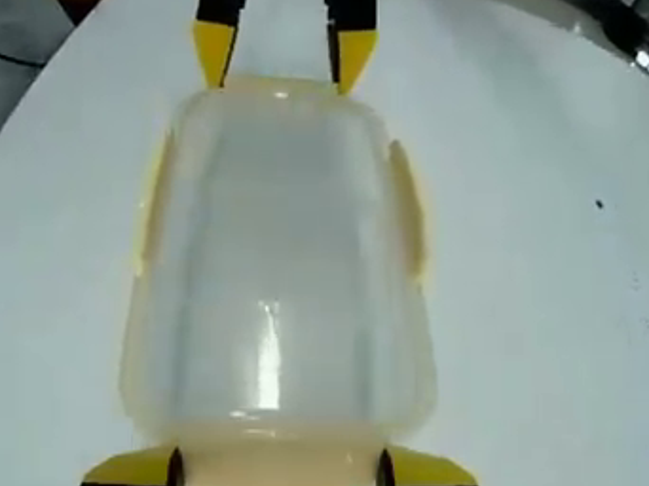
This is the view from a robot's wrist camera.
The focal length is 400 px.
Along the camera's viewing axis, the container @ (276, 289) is nineteen centimetres out.
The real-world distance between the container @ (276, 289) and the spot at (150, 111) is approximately twenty-one centimetres.
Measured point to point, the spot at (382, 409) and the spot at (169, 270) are twelve centimetres apart.
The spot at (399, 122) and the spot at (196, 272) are twenty-three centimetres apart.
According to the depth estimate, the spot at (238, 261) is nineteen centimetres from the camera.
